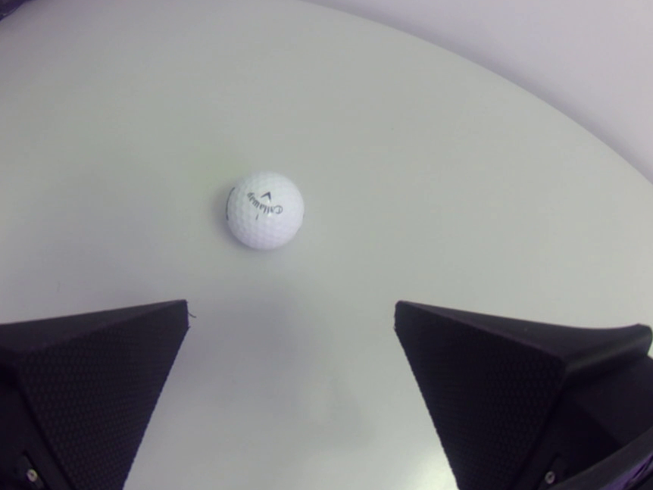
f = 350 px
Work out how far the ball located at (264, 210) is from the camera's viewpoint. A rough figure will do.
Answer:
About 173mm
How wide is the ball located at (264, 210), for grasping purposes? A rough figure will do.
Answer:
About 41mm
